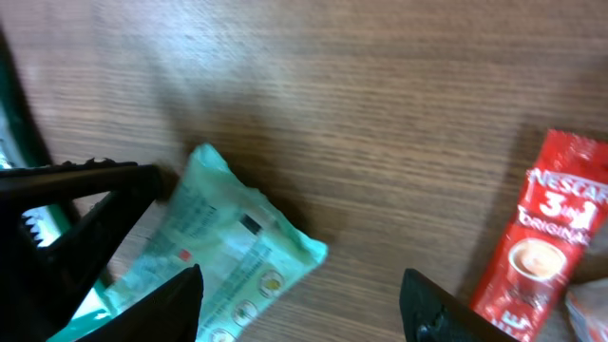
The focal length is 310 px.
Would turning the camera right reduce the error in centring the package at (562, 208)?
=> yes
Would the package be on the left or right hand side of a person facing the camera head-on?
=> left
